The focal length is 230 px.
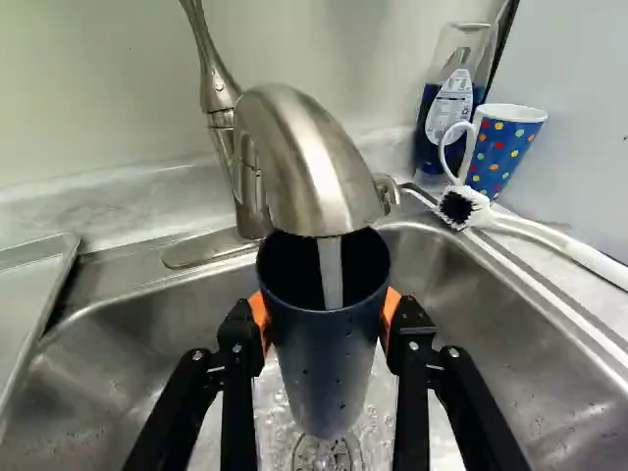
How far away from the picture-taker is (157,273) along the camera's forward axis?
0.308 metres

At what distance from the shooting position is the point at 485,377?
344mm

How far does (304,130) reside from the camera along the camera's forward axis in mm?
105

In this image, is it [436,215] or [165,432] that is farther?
[436,215]

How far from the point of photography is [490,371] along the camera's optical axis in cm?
33.7

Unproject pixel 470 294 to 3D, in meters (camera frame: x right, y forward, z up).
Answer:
(0.214, 0.344, -0.073)

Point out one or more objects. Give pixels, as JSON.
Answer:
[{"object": "dark cup", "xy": [325, 363]}]

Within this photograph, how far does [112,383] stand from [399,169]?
567 mm

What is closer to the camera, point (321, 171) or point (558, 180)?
point (321, 171)

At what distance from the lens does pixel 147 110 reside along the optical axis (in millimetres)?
302

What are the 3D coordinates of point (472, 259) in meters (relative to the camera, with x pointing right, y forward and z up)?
(0.208, 0.331, -0.021)

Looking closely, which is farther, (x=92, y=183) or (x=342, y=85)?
(x=342, y=85)

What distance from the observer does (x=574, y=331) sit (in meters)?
0.243

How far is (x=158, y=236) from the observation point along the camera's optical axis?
363 mm

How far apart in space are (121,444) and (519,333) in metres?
0.512

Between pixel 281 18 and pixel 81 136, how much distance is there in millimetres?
296

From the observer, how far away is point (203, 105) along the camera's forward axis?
0.237m

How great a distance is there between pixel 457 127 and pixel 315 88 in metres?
0.222
